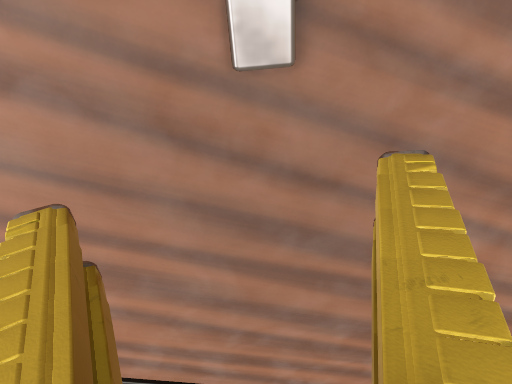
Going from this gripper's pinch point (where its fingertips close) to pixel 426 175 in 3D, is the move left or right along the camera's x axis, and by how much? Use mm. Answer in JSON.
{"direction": "right", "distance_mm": 68}

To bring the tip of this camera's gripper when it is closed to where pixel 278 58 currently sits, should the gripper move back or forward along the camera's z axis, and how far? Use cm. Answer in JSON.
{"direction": "forward", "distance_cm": 3.4}

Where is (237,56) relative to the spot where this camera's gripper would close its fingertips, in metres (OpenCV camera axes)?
(0.001, -0.084, 0.032)

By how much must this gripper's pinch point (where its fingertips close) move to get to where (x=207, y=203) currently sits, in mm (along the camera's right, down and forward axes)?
(-24, -4, 96)

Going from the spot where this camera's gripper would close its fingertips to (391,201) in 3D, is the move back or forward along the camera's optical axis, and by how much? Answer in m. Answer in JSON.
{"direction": "back", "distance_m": 0.040}

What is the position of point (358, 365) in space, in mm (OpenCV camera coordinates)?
(120, 202, 393)

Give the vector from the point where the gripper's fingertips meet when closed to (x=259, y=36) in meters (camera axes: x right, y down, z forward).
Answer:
(0.012, -0.092, 0.027)

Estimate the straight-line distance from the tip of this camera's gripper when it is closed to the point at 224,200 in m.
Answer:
0.096

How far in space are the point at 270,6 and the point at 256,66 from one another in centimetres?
2.9

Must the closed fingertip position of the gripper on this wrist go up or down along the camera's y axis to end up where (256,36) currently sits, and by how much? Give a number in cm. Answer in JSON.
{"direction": "up", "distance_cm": 9.2}

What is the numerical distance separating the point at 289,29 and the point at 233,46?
0.098 ft

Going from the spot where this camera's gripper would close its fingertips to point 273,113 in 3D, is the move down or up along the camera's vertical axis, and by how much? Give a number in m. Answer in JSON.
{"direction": "up", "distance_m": 0.060}

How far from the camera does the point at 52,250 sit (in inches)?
4.14

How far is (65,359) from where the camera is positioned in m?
0.071

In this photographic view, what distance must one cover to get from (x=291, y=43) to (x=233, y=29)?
1.21 inches

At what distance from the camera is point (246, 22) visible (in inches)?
6.64

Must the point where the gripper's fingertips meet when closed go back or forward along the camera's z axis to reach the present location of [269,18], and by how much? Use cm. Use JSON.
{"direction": "forward", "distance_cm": 2.2}

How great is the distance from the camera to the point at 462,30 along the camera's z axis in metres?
0.186

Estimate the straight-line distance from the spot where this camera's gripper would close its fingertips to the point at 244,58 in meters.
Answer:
0.089

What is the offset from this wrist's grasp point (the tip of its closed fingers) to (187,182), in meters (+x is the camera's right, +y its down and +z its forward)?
(-0.036, -0.019, 0.084)
